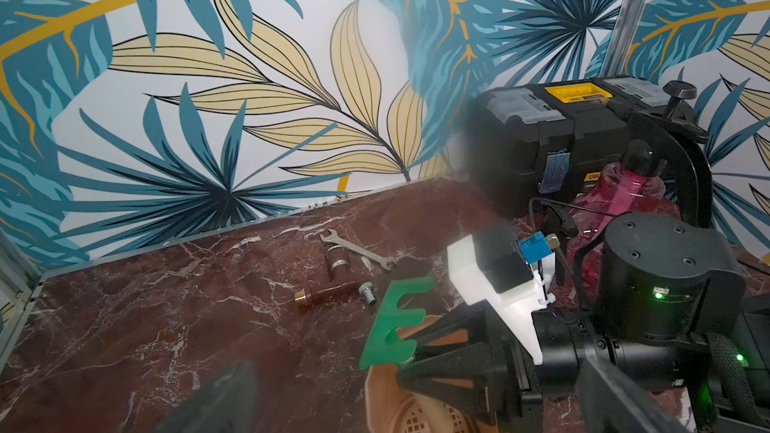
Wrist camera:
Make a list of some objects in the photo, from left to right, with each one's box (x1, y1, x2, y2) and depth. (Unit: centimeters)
black toolbox: [465, 77, 670, 218]; 57.4 cm
pink transparent bottle: [566, 139, 680, 301]; 45.9 cm

